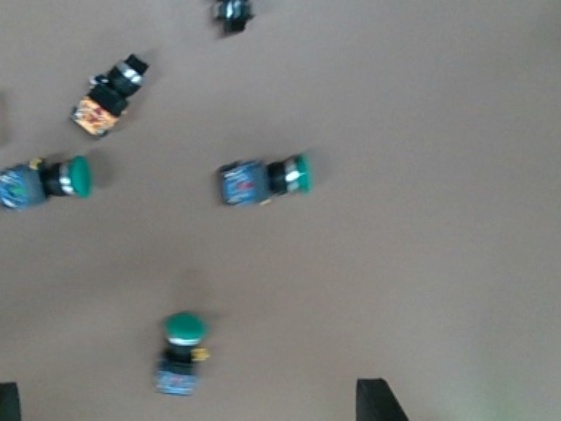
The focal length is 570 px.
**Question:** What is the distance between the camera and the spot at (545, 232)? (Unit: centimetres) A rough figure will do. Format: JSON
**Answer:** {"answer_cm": 61}

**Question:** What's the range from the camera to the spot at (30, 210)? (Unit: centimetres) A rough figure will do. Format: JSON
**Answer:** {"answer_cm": 52}

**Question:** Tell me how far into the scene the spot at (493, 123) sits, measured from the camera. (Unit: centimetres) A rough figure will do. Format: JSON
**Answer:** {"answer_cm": 56}

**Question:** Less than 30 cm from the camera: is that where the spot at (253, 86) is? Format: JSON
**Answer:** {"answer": false}

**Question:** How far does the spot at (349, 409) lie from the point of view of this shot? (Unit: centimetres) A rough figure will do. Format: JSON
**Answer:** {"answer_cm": 64}

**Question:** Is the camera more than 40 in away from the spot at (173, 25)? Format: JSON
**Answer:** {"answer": false}

